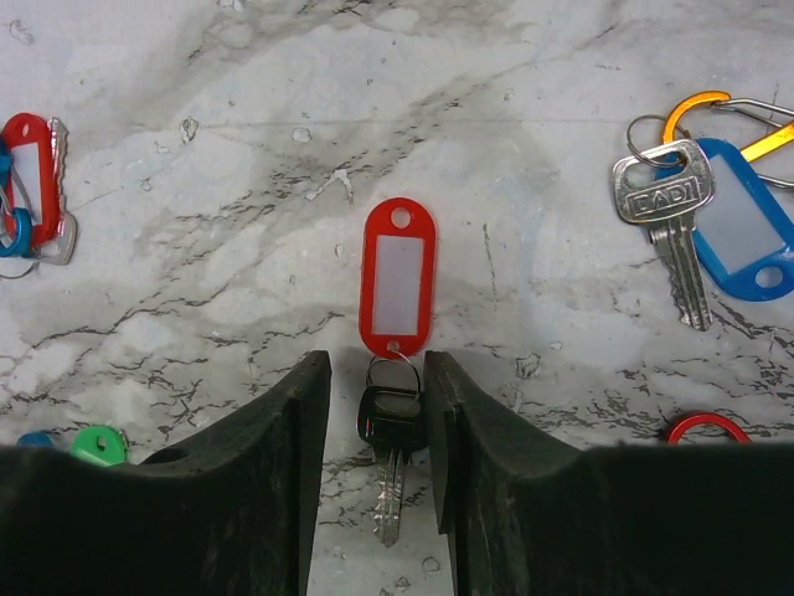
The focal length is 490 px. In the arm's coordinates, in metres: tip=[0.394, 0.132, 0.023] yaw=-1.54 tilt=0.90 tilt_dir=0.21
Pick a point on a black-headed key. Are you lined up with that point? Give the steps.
Black-headed key: at (390, 428)
Spot straight below the gripper: (380, 358)
Error right in the image: about 0.003 m
Error up in the image: about -0.022 m
Image right, in the arm's axes = (cos(yaw), sin(yaw)) = (cos(-1.54), sin(-1.54)) = (0.031, -1.000)
Image up, in the arm's axes = (-sin(yaw), cos(yaw)) = (1.000, 0.031)
Move = error right * image right + error up * image up = 0.003 * (0.031, -1.000) + (-0.022) * (1.000, 0.031) = (-0.022, -0.004) m
Goal = tip + move = (0.394, 0.132) + (-0.022, -0.004) = (0.372, 0.128) m
Length of the move = sqrt((-0.022)^2 + (-0.004)^2) = 0.022 m
Lined up (within 0.02 m)? 0.022 >= 0.02, so no
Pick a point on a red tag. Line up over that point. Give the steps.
Red tag: at (397, 276)
Spot straight below the gripper: (380, 358)
Error right in the image: about 0.006 m
Error up in the image: about 0.026 m
Image right, in the arm's axes = (cos(yaw), sin(yaw)) = (cos(-1.54), sin(-1.54)) = (0.031, -1.000)
Image up, in the arm's axes = (-sin(yaw), cos(yaw)) = (1.000, 0.031)
Move = error right * image right + error up * image up = 0.006 * (0.031, -1.000) + 0.026 * (1.000, 0.031) = (0.026, -0.005) m
Goal = tip + move = (0.394, 0.132) + (0.026, -0.005) = (0.420, 0.127) m
Length of the move = sqrt(0.026^2 + (-0.005)^2) = 0.026 m
Lined up already (within 0.02 m)? 0.026 >= 0.02, so no
